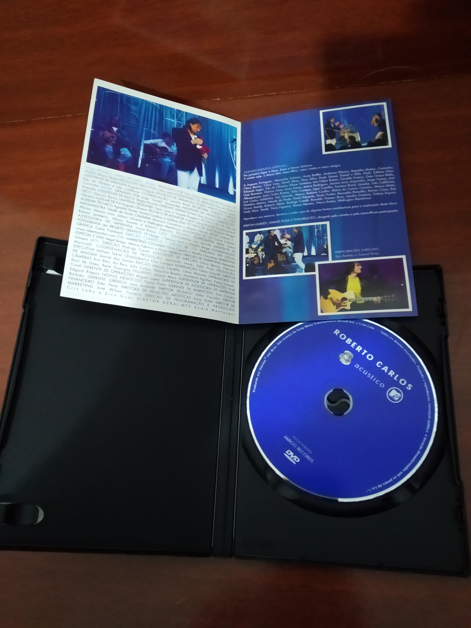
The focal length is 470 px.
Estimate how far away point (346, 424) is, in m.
0.304
